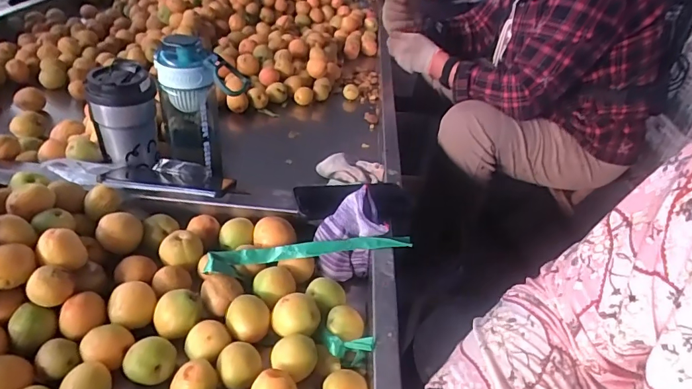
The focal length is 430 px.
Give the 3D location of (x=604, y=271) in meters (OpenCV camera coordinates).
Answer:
(0.173, 0.051, 0.290)

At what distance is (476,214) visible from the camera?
1.153 meters

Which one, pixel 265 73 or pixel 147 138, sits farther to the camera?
pixel 265 73

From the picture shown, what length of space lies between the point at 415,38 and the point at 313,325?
2.612ft

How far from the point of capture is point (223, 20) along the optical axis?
4.092ft

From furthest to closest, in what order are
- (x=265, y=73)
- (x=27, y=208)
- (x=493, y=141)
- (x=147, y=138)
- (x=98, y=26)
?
(x=98, y=26), (x=265, y=73), (x=493, y=141), (x=147, y=138), (x=27, y=208)

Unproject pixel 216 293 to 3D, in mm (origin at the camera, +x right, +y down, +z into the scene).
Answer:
(-147, 112, 490)

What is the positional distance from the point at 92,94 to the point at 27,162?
6.76 inches

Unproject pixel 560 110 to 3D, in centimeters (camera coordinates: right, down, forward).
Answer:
(46.7, -18.4, 94.8)

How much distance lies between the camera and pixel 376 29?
154.8cm

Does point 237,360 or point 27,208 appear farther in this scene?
point 27,208

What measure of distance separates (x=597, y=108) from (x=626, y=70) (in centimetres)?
9.3

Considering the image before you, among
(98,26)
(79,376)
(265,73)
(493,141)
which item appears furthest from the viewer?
(98,26)

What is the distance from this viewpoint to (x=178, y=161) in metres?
0.636

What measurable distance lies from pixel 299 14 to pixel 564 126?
2.967 ft

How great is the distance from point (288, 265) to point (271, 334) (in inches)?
3.54

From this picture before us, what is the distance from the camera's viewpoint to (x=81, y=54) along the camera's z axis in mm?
1056

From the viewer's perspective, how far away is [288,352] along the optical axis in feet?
1.438

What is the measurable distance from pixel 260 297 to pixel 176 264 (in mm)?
117

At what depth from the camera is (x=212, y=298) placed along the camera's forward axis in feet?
1.603

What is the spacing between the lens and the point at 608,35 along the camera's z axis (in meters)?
0.868

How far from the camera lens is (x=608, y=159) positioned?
100.8cm
